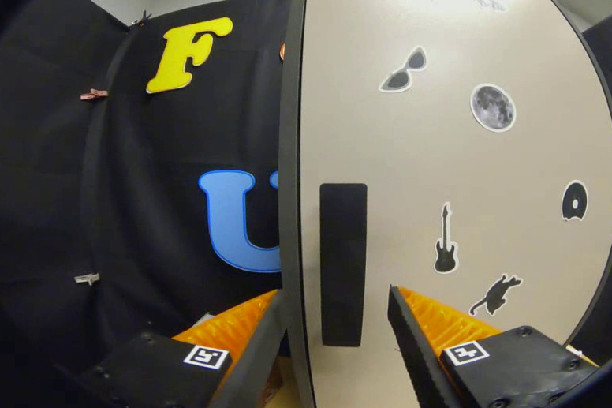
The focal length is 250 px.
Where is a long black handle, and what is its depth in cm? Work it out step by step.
Position in the image: (342, 196)
Endpoints: (320, 265), (365, 265)
Size in pixels = 365 − 320 = 45 px
Real size ≈ 3.1 cm
Depth = focal length × real size ÷ size in pixels = 250 × 3.1 ÷ 45 = 17.2 cm
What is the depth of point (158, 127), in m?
0.58
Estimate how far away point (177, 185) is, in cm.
56.8
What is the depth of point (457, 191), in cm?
17.2
